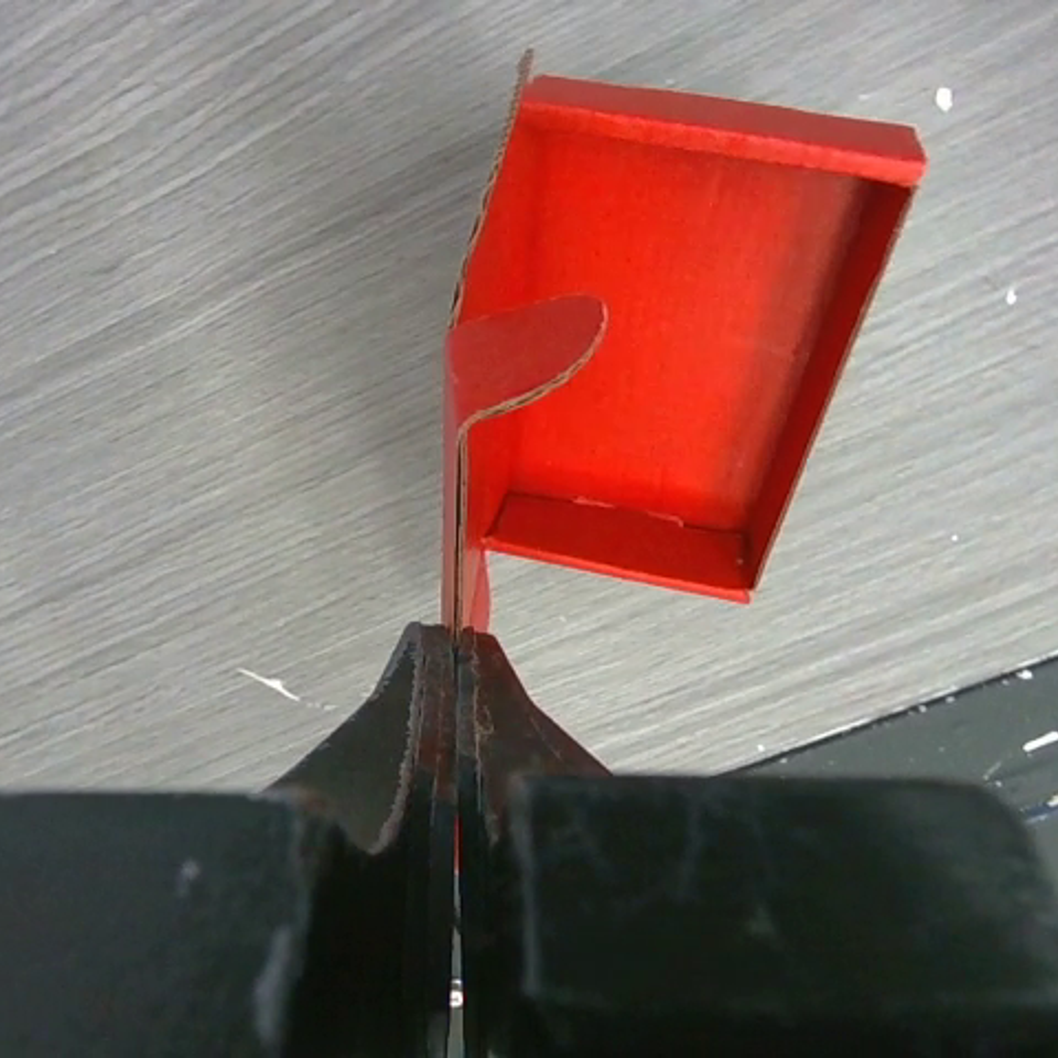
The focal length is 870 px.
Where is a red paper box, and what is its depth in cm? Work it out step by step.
Pixel: (679, 254)
Edges: (609, 573), (722, 99)
Size in the image = √((722 - 609)² + (573 - 99)²) = 487 px
Physical size ≈ 12.4 cm
Depth = focal length · physical size / size in the image = 870 · 12.4 / 487 = 22.2 cm
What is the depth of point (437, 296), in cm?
26.2
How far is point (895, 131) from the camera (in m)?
0.171
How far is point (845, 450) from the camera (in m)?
0.276
